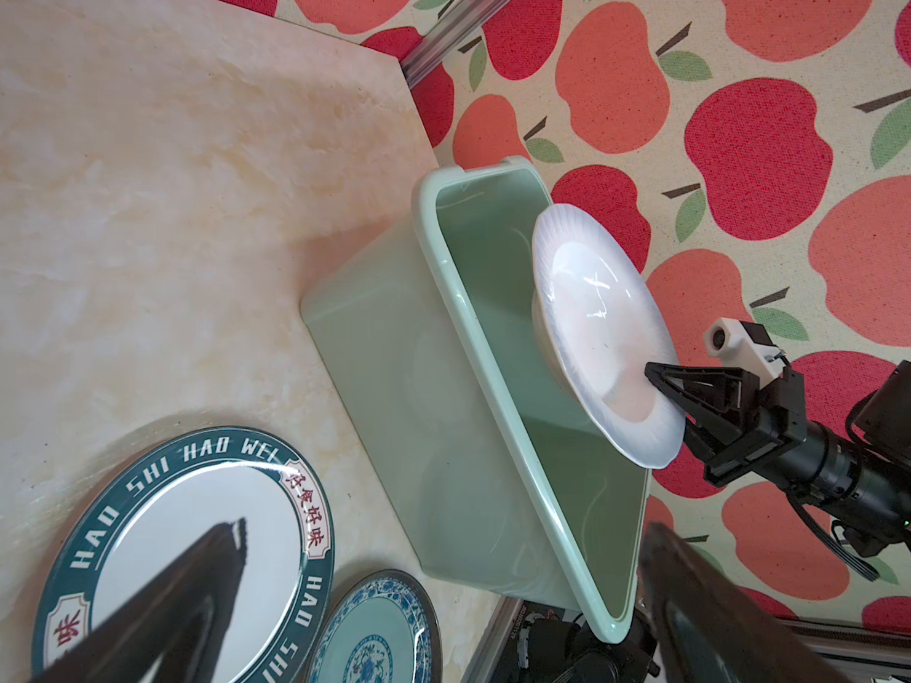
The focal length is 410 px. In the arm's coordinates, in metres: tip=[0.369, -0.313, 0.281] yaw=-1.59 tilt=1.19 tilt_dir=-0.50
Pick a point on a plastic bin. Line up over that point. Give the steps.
Plastic bin: pixel (516, 494)
Going straight down, the gripper lands at: (112, 545)
Gap right in the image ≈ 0.209 m
Gap up in the image ≈ 0.032 m
Image right, in the arm's axes = (cos(yaw), sin(yaw)) = (cos(-1.59), sin(-1.59)) = (-0.019, -1.000)
Image up, in the arm's axes = (-sin(yaw), cos(yaw)) = (1.000, -0.019)
Move = gap right × image right + gap up × image up = 0.209 × (-0.019, -1.000) + 0.032 × (1.000, -0.019) = (0.028, -0.210) m
Goal = tip + move = (0.369, -0.313) + (0.028, -0.210) = (0.397, -0.523) m
Length of the move = √(0.028² + (-0.210)²) = 0.212 m
Lined up to begin with (within 0.02 m)? 0.212 ≥ 0.02, so no
